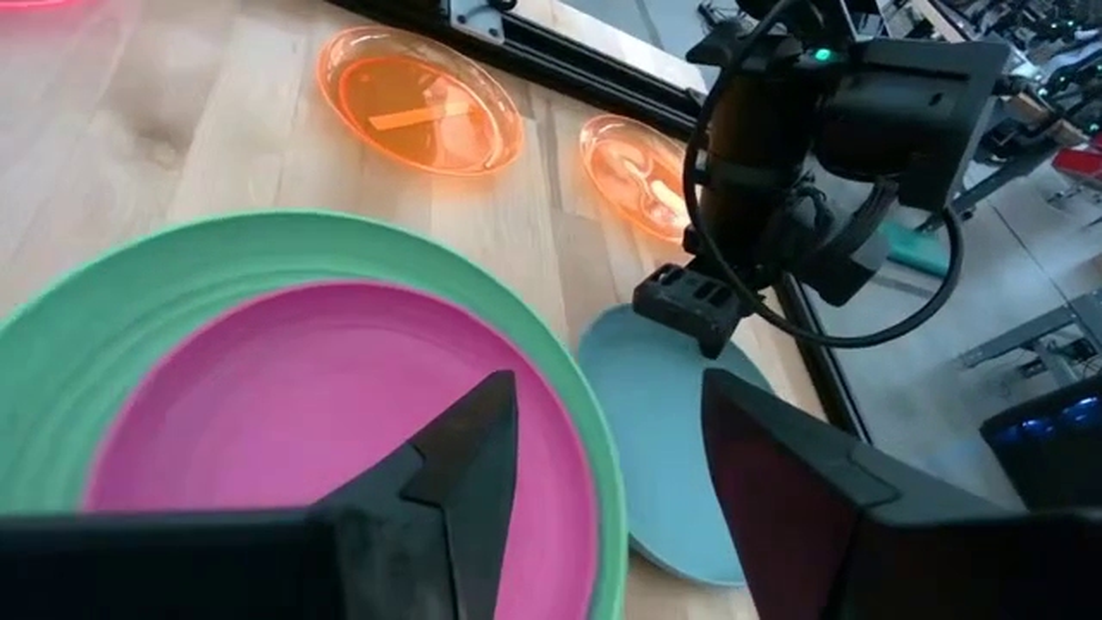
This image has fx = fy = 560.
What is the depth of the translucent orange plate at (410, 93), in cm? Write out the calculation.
Physical size ≈ 16.3 cm
Opposite edges: (321, 52), (519, 151)
Size in the image = √((519 − 321)² + (151 − 52)²) = 221 px
Depth = focal length × physical size / size in the image = 560 × 16.3 / 221 = 41.3 cm
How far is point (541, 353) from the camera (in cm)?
30.1
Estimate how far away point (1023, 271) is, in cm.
401.3
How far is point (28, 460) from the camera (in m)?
0.184
